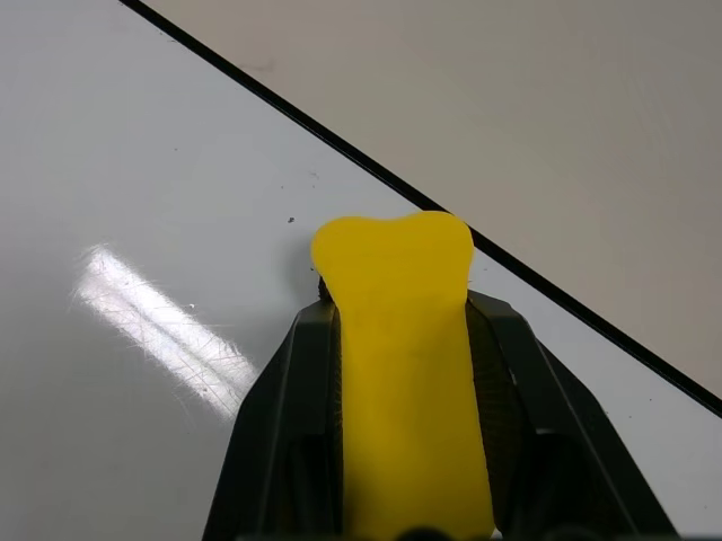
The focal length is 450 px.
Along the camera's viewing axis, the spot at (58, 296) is 0.120 meters out.
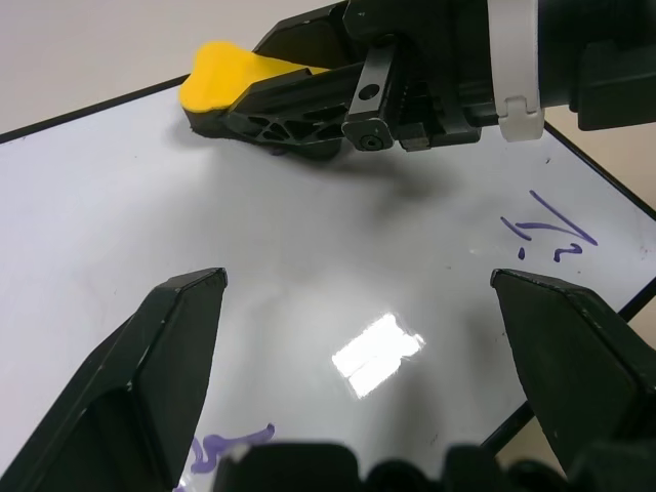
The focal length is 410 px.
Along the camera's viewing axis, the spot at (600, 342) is 0.066 meters out.
